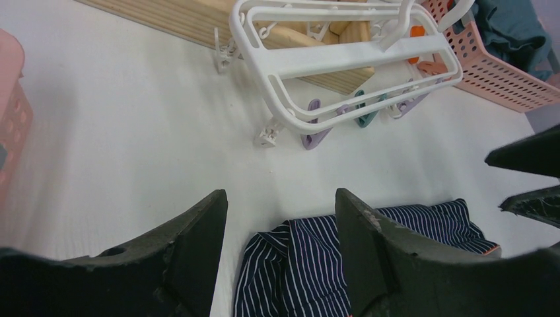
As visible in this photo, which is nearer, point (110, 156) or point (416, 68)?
point (110, 156)

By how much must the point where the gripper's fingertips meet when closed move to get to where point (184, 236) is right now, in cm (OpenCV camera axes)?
(-2.9, 0.5, -6.2)

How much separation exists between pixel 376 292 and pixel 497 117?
623 mm

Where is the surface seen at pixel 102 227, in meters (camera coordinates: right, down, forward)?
(-0.138, 0.052, 0.214)

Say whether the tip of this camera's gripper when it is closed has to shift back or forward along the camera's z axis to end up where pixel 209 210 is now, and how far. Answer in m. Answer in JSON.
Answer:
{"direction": "back", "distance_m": 0.036}

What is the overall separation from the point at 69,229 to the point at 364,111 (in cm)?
26.1

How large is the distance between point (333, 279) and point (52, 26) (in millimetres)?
337

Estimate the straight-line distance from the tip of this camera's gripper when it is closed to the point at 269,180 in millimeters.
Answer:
142

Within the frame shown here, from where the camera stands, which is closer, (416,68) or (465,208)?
(465,208)

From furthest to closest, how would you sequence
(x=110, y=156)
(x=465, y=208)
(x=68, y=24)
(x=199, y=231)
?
(x=465, y=208) > (x=68, y=24) > (x=110, y=156) > (x=199, y=231)

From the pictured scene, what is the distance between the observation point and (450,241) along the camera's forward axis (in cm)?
35.9

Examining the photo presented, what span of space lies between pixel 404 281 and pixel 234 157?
23.2 cm

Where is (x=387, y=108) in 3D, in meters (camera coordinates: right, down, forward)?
(0.142, -0.070, 0.393)

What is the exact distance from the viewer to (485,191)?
45.3 centimetres

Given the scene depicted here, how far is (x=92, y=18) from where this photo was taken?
0.267 m

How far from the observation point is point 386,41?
12.46 inches

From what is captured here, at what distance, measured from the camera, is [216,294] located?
0.766 ft

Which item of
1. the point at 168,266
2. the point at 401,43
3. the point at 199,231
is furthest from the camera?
the point at 401,43

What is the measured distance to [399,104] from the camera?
15.80 inches

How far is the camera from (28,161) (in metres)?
0.208

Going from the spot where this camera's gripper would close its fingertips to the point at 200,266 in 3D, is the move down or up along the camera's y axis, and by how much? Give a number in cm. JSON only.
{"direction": "down", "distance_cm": 2.0}

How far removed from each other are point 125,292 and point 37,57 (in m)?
0.274

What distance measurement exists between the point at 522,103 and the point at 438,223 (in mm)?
406

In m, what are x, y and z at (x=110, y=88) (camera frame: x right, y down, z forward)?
(-0.155, -0.063, 0.252)

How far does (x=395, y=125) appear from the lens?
40.9 centimetres

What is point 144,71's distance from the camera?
272 mm

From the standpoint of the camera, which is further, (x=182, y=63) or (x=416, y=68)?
(x=416, y=68)
